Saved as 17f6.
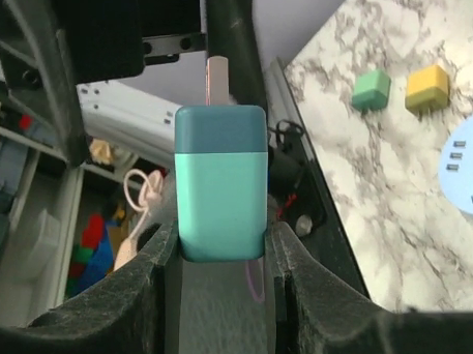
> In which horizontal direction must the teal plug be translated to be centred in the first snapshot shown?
Left.
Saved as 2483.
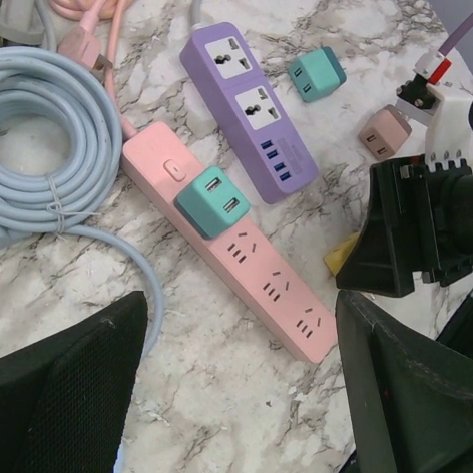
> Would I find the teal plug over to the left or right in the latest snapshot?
Right.
